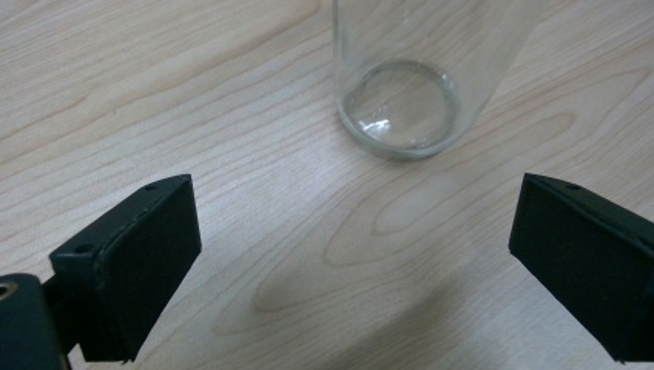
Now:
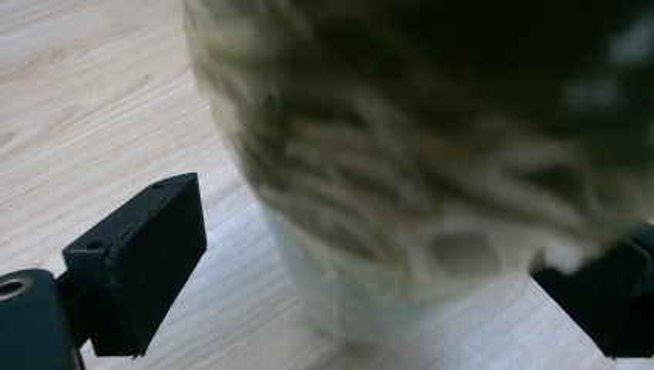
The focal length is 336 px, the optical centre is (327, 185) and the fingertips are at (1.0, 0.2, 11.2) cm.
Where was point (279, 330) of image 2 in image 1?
[323, 151]
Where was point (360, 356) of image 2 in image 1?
[409, 170]
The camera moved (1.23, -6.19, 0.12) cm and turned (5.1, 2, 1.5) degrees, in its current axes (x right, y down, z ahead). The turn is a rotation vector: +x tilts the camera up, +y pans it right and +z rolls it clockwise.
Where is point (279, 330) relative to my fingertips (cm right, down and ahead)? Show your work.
In image 1: (323, 151)
Lens distortion: small
With the camera's turn undone = (323, 151) rotated by (-5.1, -2, -1.5) degrees = (311, 181)
Shift in y = 181 − 330 = -149 px
Pixels from centre = 181 − 185 = -4 px
Depth = (focal length × move down − pixels from centre × move ahead) / shift = (336 × (-6.19) − (-4) × 0.12) / (-149) = (-2079.84 − (-0.48)) / (-149) = -2079.36 / (-149) = 14.0 cm
Right of the camera = (x − centre x) × depth / focal length = (279 − 327) × 14.0 / 336 = -2.0 cm
Down from the camera = (y − centre y) × depth / focal length = (330 − 185) × 14.0 / 336 = 6.0 cm
From the fingertips = (right, down, depth) − fingertips = (-2.0, 6.0, 14.0) − (1.0, 0.2, 11.2) = (-3.0, 5.8, 2.8) cm
Is that point where the fingertips would close? no
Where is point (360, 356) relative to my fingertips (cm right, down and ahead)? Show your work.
In image 1: (409, 170)
Lens distortion: small
With the camera's turn undone = (409, 170) rotated by (-5.1, -2, -1.5) degrees = (397, 198)
Shift in y = 198 − 356 = -158 px
Pixels from centre = 198 − 185 = 13 px
Depth = (focal length × move down − pixels from centre × move ahead) / shift = (336 × (-6.19) − 13 × 0.12) / (-158) = (-2079.84 − 1.56) / (-158) = -2081.4 / (-158) = 13.2 cm
Right of the camera = (x − centre x) × depth / focal length = (360 − 327) × 13.2 / 336 = 1.3 cm
Down from the camera = (y − centre y) × depth / focal length = (356 − 185) × 13.2 / 336 = 6.7 cm
From the fingertips = (right, down, depth) − fingertips = (1.3, 6.7, 13.2) − (1.0, 0.2, 11.2) = (0.3, 6.5, 2.0) cm
Is that point where the fingertips would close? no
